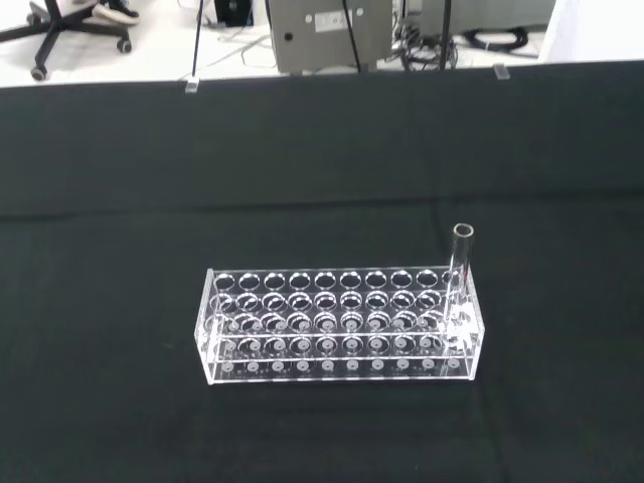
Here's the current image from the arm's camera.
What's the distance from my viewpoint to the surface at (x=48, y=196) (inches)? Roughly is fine.
31
How far back from the lens is the surface at (x=106, y=39) (inches)? Roughly is fine.
106
How much further away from here is the surface at (x=254, y=57) than the surface at (x=114, y=328) (inches)? Roughly is fine.
74
